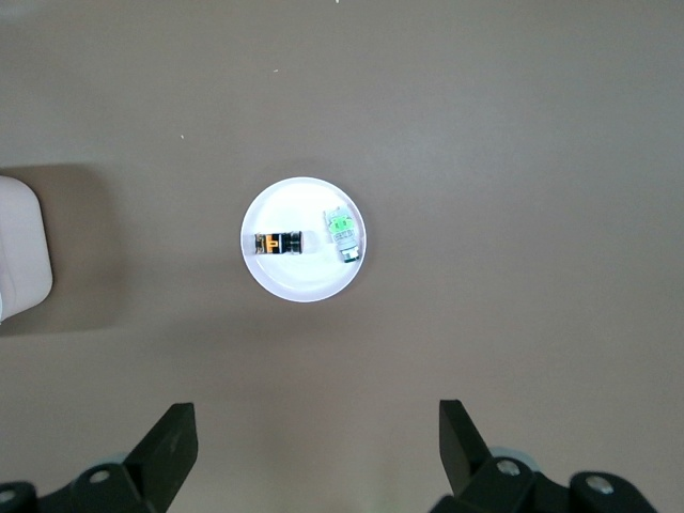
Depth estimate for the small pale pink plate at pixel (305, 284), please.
0.629 m
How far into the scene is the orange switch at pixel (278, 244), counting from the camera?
0.591 m
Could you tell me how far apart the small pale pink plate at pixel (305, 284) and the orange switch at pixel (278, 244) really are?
0.079 m
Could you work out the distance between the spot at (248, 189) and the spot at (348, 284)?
0.207 m
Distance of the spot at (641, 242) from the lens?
0.616 m
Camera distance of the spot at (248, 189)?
0.614 m
